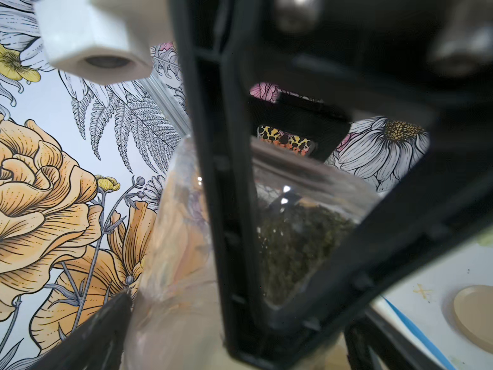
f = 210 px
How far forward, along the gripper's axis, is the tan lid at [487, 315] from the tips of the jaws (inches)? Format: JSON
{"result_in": 4.9}
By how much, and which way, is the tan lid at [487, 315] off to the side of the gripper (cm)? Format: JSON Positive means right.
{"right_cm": 34.8}
